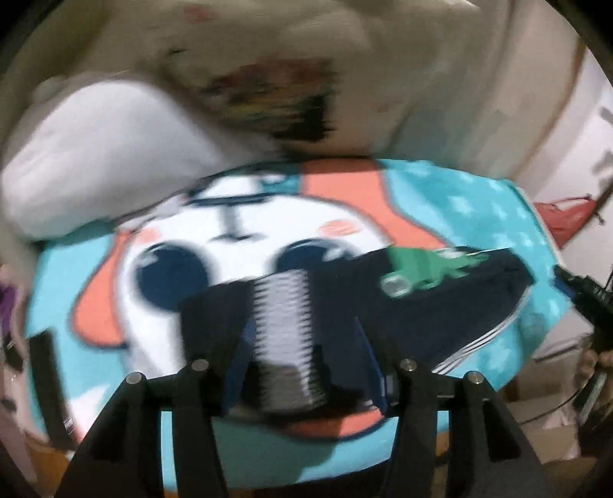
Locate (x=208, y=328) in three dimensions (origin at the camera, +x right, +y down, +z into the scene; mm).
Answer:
(-91, 69, 204)

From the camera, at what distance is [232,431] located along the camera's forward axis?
0.166 meters

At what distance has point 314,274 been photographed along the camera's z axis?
24.8 cm

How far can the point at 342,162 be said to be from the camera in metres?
0.362

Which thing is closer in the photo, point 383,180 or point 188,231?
point 188,231

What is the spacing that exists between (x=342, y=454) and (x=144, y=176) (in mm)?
347

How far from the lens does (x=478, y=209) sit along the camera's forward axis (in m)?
0.405

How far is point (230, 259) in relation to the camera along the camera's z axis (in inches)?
9.90

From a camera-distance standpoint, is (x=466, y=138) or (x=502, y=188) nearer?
(x=466, y=138)

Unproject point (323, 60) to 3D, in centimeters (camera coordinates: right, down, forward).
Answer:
(1.7, -17.3, 15.5)

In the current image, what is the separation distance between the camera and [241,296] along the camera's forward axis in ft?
0.740

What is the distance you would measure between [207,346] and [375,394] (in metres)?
0.170

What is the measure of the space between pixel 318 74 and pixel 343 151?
15.9 cm

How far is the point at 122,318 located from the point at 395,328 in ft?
0.944

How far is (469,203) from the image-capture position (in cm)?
40.6

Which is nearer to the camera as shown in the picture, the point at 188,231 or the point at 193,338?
the point at 193,338

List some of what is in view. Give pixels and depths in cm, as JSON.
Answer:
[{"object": "turquoise blanket", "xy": [478, 199], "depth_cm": 42.6}, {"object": "pants", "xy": [440, 318], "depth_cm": 22.4}]

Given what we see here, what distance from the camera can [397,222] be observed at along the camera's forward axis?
1.068 ft
